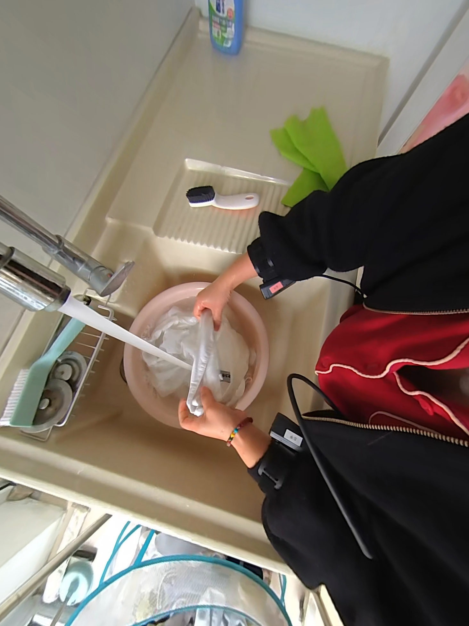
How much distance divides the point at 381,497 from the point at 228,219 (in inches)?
20.61

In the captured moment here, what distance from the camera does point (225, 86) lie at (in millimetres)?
774

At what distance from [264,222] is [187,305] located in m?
0.312

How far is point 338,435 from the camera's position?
23.6 centimetres

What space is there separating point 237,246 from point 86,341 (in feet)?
1.268

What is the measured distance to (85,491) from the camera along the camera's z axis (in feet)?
1.132

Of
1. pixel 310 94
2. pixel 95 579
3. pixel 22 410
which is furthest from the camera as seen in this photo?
pixel 95 579

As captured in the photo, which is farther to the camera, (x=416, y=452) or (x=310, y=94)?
(x=310, y=94)

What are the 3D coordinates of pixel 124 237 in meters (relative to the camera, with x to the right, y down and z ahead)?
(-0.250, -0.172, 0.492)

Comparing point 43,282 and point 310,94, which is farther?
point 310,94

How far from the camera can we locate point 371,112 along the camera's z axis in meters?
0.798

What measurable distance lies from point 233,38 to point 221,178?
1.495 feet

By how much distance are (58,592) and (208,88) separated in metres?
2.246

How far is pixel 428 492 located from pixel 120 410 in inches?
25.02

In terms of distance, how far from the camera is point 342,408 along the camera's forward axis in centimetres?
29.0

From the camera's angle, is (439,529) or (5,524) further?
(5,524)

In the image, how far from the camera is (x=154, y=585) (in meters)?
0.807

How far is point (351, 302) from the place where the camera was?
431 millimetres

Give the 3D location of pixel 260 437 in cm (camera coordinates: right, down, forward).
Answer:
(4.1, 19.6, 34.2)

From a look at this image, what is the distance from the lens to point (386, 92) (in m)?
0.741

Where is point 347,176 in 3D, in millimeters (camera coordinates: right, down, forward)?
(157, -190, 303)

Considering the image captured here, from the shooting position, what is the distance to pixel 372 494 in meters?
0.207

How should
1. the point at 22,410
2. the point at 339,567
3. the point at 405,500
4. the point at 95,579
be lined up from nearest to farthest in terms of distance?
the point at 405,500, the point at 339,567, the point at 22,410, the point at 95,579
